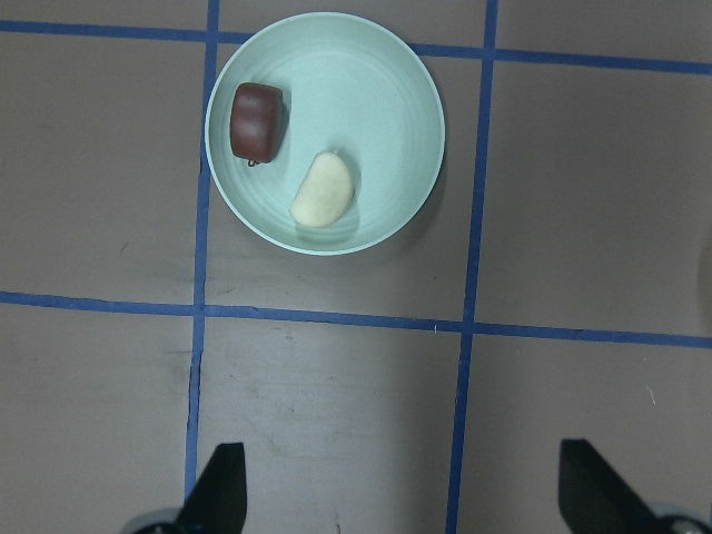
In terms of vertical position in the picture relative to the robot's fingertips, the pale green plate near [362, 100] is further up.
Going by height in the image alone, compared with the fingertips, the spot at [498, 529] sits lower.
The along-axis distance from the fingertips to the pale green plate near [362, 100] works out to 0.307 m.
